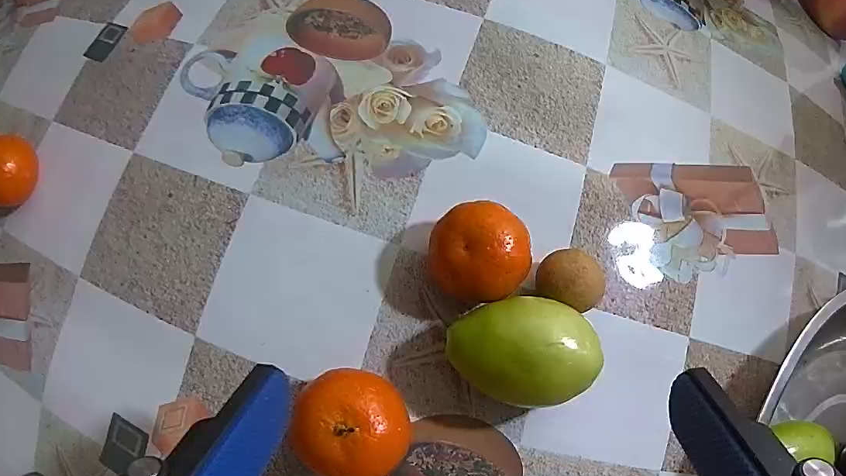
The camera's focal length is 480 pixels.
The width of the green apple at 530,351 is 38 millimetres.
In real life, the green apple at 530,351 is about 53 millimetres long.
